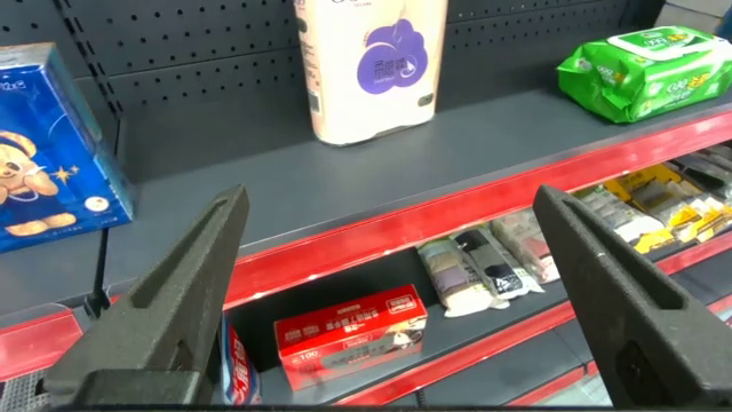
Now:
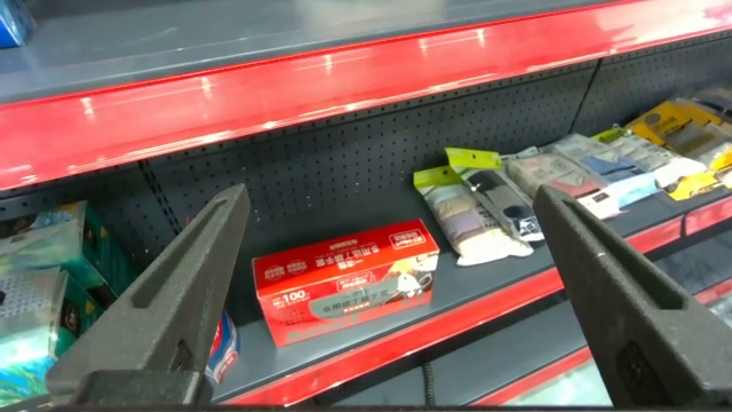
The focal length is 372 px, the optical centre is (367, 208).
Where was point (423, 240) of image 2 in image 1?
[414, 306]
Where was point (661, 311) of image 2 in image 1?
on the gripper
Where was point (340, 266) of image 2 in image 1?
[346, 329]
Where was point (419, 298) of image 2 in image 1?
[411, 348]
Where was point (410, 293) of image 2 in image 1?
[403, 346]
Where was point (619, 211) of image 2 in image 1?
hidden
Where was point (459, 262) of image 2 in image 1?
[446, 314]
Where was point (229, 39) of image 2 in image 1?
[274, 222]
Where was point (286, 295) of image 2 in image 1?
[303, 355]
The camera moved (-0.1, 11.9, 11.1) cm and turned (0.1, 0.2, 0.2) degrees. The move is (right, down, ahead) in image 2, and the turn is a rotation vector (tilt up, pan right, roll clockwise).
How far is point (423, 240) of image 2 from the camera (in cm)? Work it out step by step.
In image 1: (414, 306)
Lens distortion: small
With the camera's turn undone = (414, 306) rotated by (-0.1, -0.2, -0.2) degrees = (413, 306)
Shift in y = 306 - 240 = 66 px
Pixels from centre = 306 - 208 = 98 px
Depth = (focal length · move down - pixels from centre · move ahead) / shift = (372 · 11.9 - 98 · 11.1) / 66 = (4426.8 - 1087.8) / 66 = 3339 / 66 = 50.6 cm
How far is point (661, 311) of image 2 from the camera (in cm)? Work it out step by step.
In image 1: it moves with the camera, so can't triangulate
Depth by eye ≈ 7.8 cm
